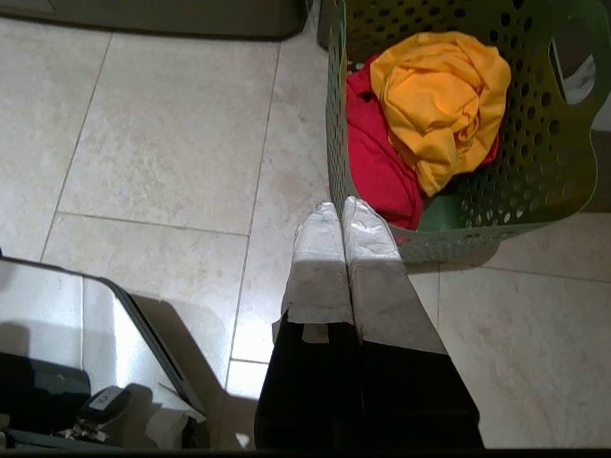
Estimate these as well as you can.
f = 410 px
**please estimate depth for the spot at pixel 135,90
A rough figure will do. Say it as you would aloud.**
thirty-one inches

**What's the distance to the spot at pixel 602,333 from the camera position? A rough figure will do. Say it as you would aloud.**
twenty-eight inches

**From the camera's point of view, is the spot at pixel 571,291 more than 10 inches away? True or false?**
true

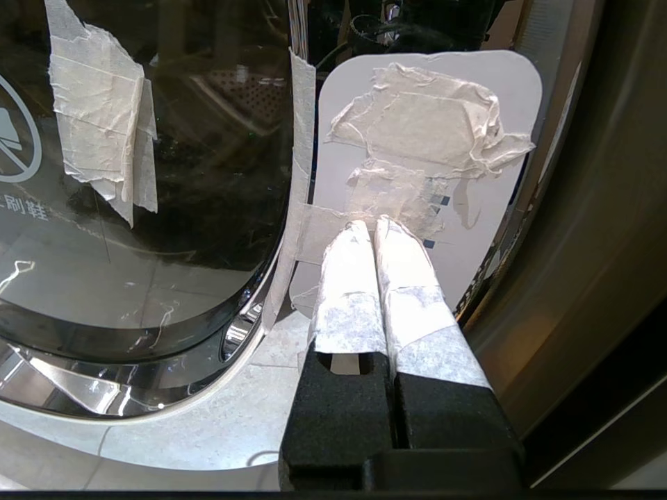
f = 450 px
**please estimate depth for the spot at pixel 428,53
A rough figure will do. Say it as you would aloud.**
five inches

**What's the distance to the spot at pixel 397,189 from the camera position? A rough figure will do. Say it as you would aloud.**
six inches

**From the camera's point of view, is the spot at pixel 302,255 more than 5 inches away? True or false?**
true

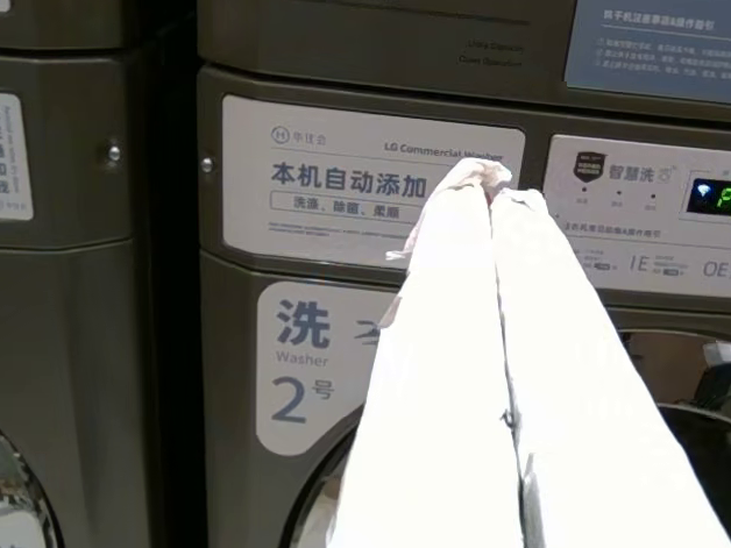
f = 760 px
**please estimate depth for the spot at pixel 50,328
A rough figure will do. Say it as you would aloud.**
twenty-two inches

**What's the distance to the spot at pixel 634,79 from the camera position? A rough figure will do. Say it as you would aloud.**
seventeen inches

**From the camera's point of view, is the spot at pixel 558,29 more than 8.5 inches away? True or false?**
true

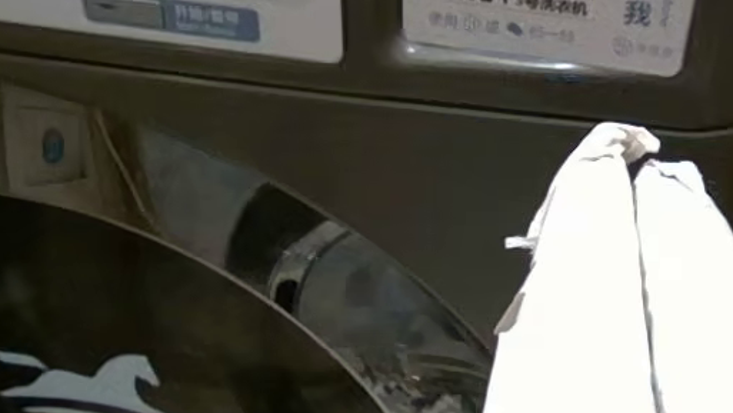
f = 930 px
**please estimate depth for the spot at pixel 95,302
A rough figure will do. Say it as you would aloud.**
eighteen inches

**What's the distance to the spot at pixel 595,73 from the camera position? A rough figure will do. Say it as you would aloud.**
twelve inches

**From the camera's point of view, is the spot at pixel 133,92 more than 20 inches away? True or false?**
false

